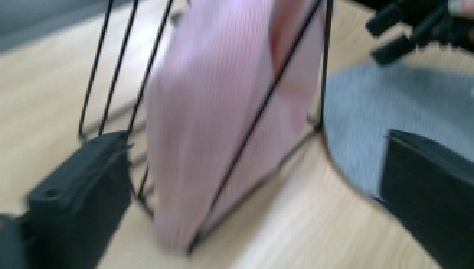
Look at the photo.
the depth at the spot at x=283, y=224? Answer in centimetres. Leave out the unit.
26.4

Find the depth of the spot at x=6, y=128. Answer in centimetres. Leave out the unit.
29.2

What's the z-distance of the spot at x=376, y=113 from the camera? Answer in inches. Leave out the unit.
14.1

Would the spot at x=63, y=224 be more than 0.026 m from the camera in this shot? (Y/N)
Y

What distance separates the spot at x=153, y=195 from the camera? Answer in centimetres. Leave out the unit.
26.6

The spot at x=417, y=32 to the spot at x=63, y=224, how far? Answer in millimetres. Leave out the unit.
378

